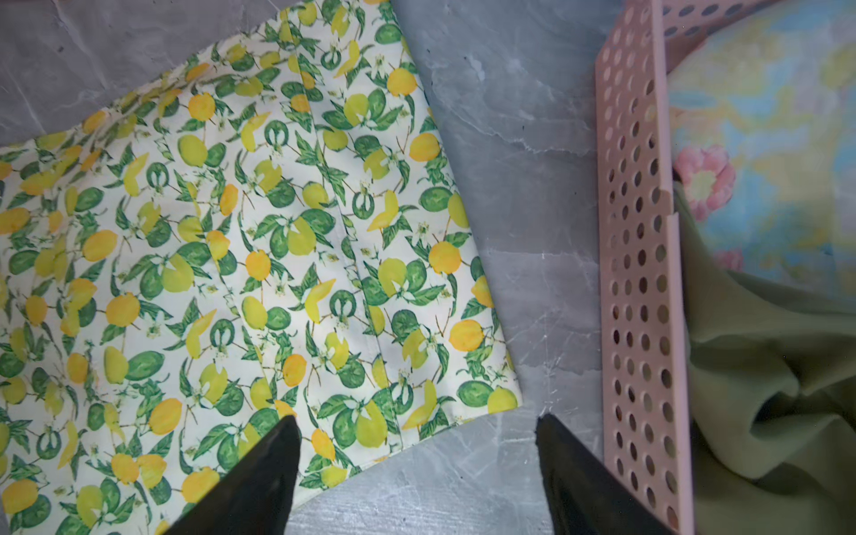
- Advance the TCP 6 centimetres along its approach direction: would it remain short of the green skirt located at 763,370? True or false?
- False.
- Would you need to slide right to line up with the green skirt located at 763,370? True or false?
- True.
